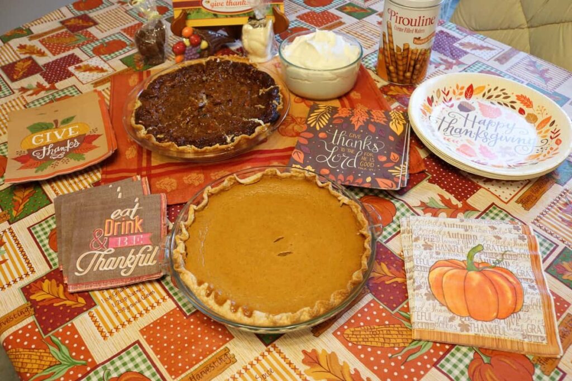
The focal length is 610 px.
- how far the autumn word print napkin near (478, 285) from the pumpkin pie near (272, 247)
Use centimetres. No need to be exact. Digits only.
= 24
- Could you estimate how far the pumpkin pie near (272, 247) is from the camera (centimetres)? No need to be exact. Digits only.
= 72
- How far from the camera would you say the spot at (348, 275) is (centimetres)? No need to be exact. Digits only.
= 69
- The autumn word print napkin near (478, 285) closer than 90 cm to the lens?
= yes
